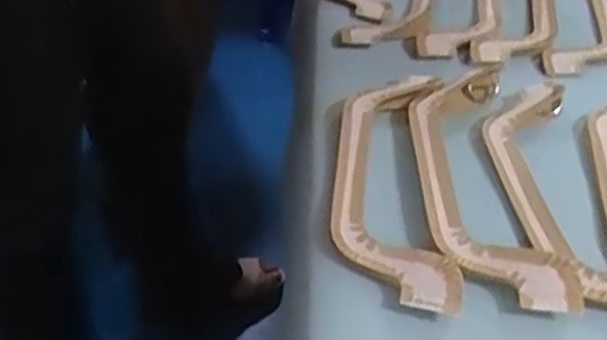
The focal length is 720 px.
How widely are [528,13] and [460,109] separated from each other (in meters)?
0.194

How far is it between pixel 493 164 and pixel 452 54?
0.172 metres

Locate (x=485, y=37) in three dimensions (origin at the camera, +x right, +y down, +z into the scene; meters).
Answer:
(0.176, -0.128, 0.691)

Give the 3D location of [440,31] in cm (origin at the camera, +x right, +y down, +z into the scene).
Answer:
(13.4, -13.6, 70.0)

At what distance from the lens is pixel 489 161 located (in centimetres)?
55.4

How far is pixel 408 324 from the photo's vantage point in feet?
1.472

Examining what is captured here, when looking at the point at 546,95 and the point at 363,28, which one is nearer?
the point at 546,95

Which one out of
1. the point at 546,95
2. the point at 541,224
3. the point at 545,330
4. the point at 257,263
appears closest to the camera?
the point at 545,330

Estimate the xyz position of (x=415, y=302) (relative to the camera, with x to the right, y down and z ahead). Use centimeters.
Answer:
(6.9, 8.2, 44.1)

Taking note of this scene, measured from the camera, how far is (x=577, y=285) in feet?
1.454

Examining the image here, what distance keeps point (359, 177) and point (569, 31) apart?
0.315 m

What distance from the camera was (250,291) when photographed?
4.357ft

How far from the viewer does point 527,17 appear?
725mm

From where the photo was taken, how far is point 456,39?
69.4 cm

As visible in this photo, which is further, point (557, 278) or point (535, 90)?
point (535, 90)

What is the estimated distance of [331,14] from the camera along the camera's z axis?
0.736m

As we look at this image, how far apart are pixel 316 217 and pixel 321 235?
0.072ft

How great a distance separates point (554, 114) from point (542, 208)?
117 mm

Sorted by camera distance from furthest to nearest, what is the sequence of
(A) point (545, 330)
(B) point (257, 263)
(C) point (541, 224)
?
(B) point (257, 263) > (C) point (541, 224) > (A) point (545, 330)

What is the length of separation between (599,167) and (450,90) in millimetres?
137

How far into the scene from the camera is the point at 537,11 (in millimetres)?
736

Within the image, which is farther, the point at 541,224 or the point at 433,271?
the point at 541,224

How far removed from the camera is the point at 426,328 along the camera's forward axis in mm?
449
